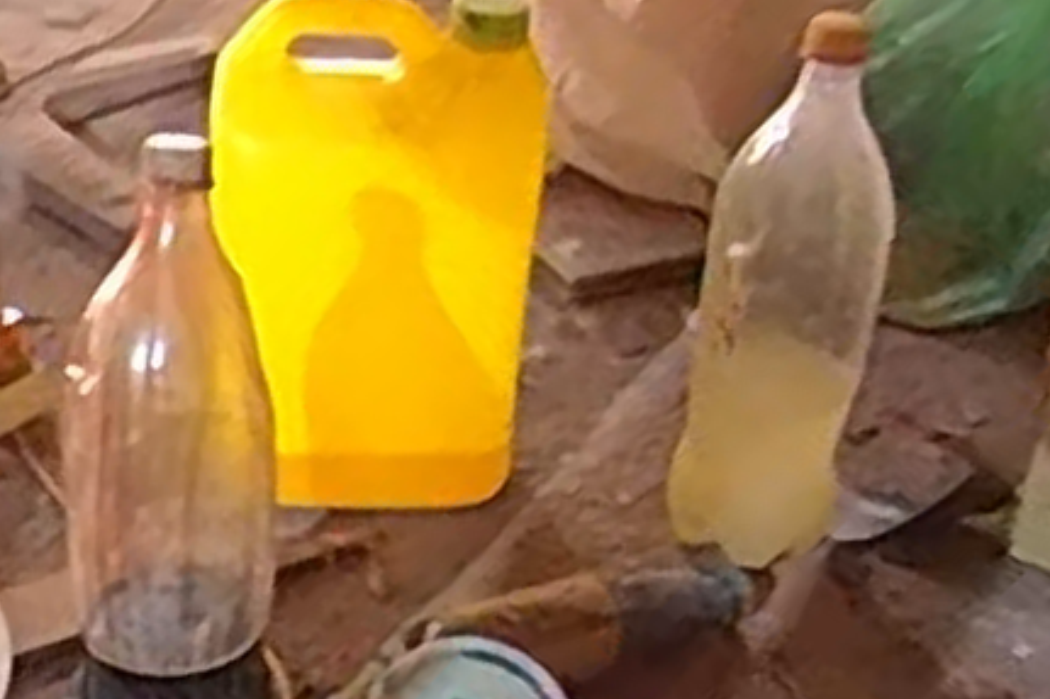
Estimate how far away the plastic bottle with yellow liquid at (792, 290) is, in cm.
97.9
